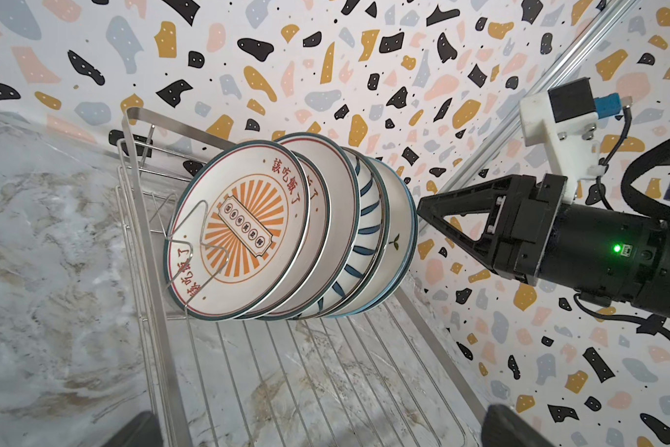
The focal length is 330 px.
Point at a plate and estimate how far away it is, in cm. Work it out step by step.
Location: (240, 217)
Endpoints: (202, 318), (271, 142)
Size in pixels = sqrt((271 - 202)^2 + (318 - 142)^2) = 189 px
True size ≈ 17.8 cm
Depth = focal length * true size / size in pixels = 330 * 17.8 / 189 = 31.1 cm
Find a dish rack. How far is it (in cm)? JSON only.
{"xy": [312, 423], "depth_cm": 34.7}
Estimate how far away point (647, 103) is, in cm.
59.4
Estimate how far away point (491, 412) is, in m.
0.090
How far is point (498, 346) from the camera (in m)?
0.703
